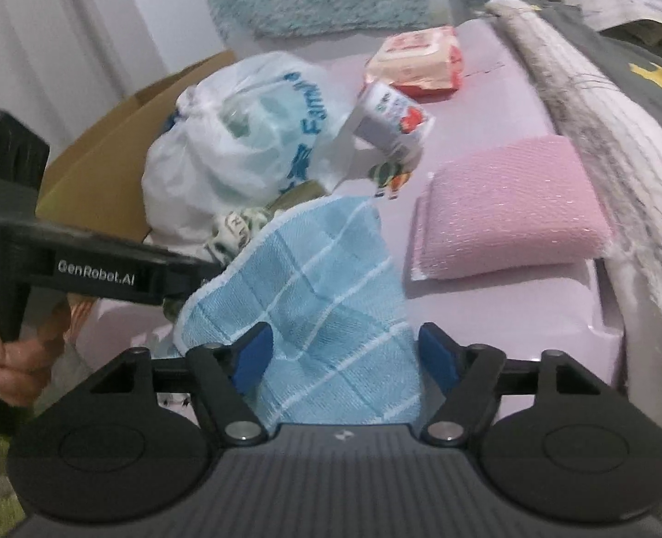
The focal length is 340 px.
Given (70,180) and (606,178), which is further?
(70,180)

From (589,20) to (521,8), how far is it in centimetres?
12.3

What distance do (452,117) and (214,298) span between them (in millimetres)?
274

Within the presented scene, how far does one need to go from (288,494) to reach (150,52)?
5.961ft

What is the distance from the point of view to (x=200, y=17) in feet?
4.79

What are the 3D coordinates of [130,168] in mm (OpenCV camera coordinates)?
(-221, -106, 320)

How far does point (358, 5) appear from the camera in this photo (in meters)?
1.40

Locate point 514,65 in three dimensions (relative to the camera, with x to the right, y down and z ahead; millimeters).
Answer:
(218, -240, 313)

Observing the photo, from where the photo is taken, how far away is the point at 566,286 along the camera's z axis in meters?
0.15

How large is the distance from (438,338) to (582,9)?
0.66 metres

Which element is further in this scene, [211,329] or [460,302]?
[460,302]

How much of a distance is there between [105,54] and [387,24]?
150.5 cm

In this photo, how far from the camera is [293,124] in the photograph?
24.9 centimetres

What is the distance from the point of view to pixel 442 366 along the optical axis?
0.343 ft

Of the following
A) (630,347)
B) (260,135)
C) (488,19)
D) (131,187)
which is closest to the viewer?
(630,347)

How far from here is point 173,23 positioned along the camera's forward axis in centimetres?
128.9

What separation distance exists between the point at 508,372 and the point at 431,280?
10.8 centimetres

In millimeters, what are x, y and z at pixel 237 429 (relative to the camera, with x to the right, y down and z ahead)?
(-17, 30, 57)

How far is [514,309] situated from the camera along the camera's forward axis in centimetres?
15.5

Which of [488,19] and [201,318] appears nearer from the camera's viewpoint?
[201,318]

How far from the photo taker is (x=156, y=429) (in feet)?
0.18

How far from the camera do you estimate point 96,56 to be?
3.901ft

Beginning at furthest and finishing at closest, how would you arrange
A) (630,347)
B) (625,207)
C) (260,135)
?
(260,135), (625,207), (630,347)
